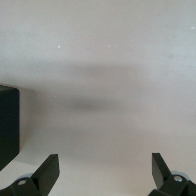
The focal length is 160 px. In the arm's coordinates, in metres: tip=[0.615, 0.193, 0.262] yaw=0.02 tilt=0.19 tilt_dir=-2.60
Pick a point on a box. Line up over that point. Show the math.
Box: pixel (0, 130)
Spot straight below the gripper: (127, 99)
Error right in the picture ≈ -0.318 m
Error up in the picture ≈ -0.069 m
Picture right, in the arm's axes = (cos(yaw), sin(yaw)) = (cos(0.02), sin(0.02)) = (1.000, 0.020)
Picture up, in the arm's axes = (-sin(yaw), cos(yaw)) = (-0.020, 1.000)
Move = error right × picture right + error up × picture up = -0.318 × (1.000, 0.020) + (-0.069) × (-0.020, 1.000) = (-0.317, -0.075) m
New position = tip + move = (0.615, 0.193) + (-0.317, -0.075) = (0.298, 0.118) m
Length of the move = √((-0.317)² + (-0.075)²) = 0.326 m
Lined up before moving (within 0.02 m)? 0.326 ≥ 0.02, so no
